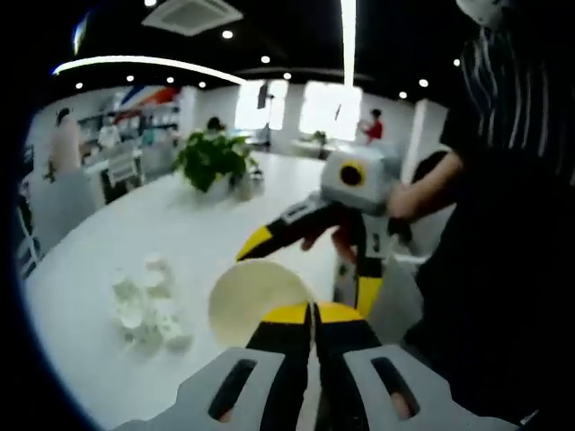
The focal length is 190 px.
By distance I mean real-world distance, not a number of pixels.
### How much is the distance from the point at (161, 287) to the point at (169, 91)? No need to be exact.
6.2 m

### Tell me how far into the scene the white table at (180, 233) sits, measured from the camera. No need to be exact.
0.5 m

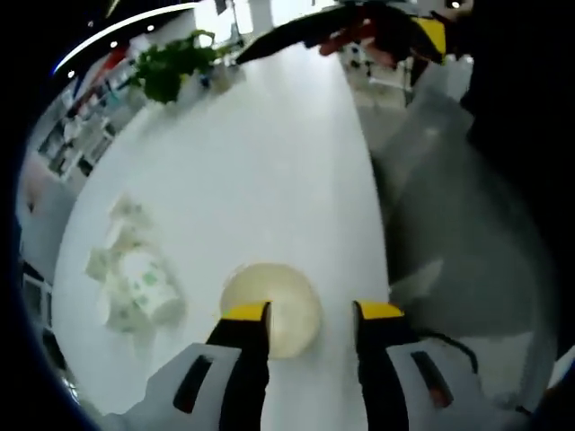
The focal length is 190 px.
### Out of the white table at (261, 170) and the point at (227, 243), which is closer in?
the point at (227, 243)

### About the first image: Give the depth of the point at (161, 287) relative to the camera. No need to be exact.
0.3 m

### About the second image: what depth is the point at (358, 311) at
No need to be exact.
0.1 m

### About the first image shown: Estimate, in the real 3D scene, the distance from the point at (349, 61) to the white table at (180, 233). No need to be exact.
3.8 m

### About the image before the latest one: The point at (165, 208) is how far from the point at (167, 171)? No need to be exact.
2.2 m

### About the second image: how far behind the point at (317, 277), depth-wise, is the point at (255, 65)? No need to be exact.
0.5 m

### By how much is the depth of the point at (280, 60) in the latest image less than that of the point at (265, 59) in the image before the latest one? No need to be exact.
2.4 m

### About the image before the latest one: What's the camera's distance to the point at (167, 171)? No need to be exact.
2.2 m

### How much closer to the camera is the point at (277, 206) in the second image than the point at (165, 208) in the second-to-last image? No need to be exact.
0.4 m

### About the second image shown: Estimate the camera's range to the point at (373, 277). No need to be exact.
0.2 m

